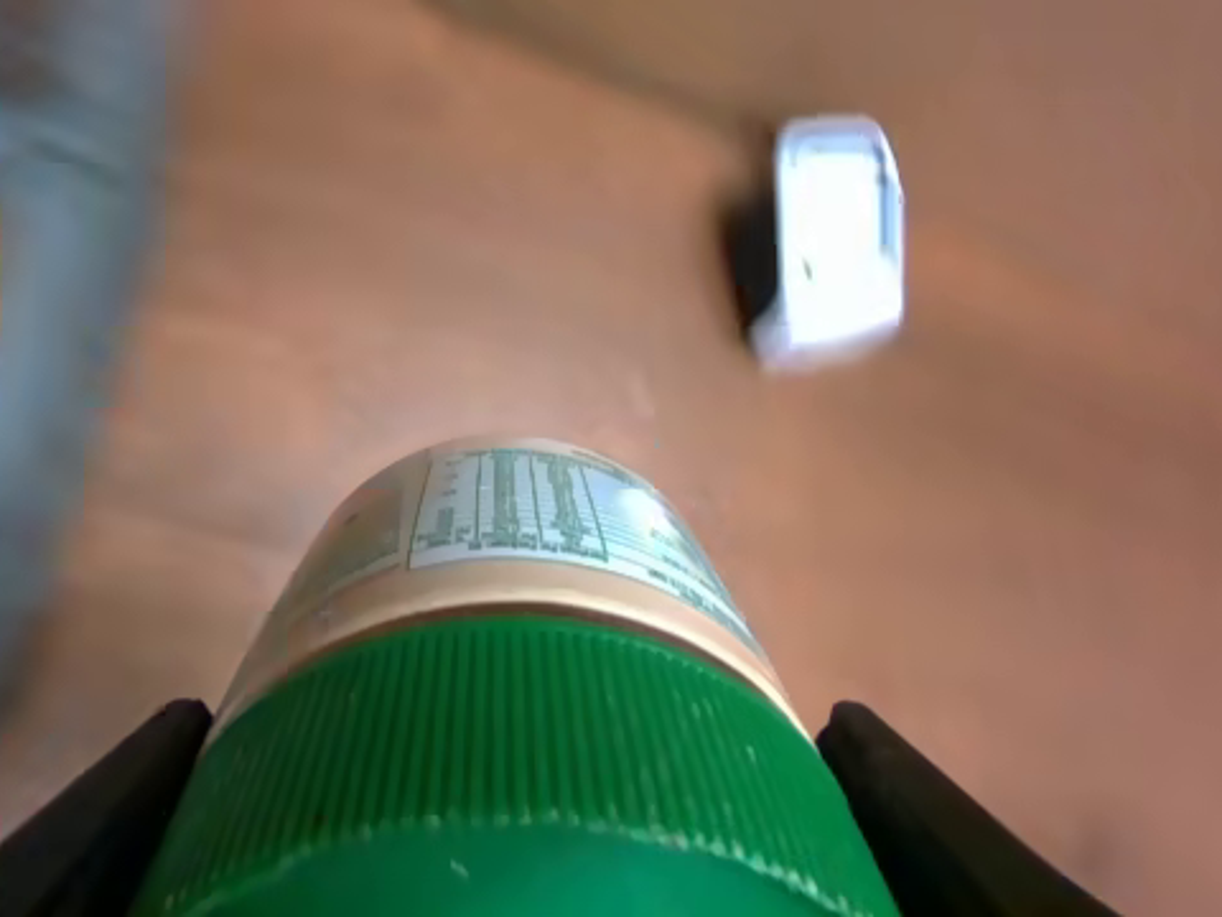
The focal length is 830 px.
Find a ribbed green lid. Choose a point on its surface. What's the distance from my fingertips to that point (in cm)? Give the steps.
Where the fingertips would meet: at (485, 753), depth ≈ 9.5 cm
Ribbed green lid: at (510, 762), depth ≈ 5.8 cm
Forward = object depth - fingertip depth = 5.8 - 9.5 = -3.7 cm
Right of the fingertips ≈ 0.2 cm
Down from the fingertips ≈ -1.2 cm
Total distance = √(forward² + right² + down²) = √((-3.7)² + 0.2² + (-1.2)²) = 3.9 cm
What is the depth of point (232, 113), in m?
0.524
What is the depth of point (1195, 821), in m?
0.618
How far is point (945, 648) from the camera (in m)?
0.588
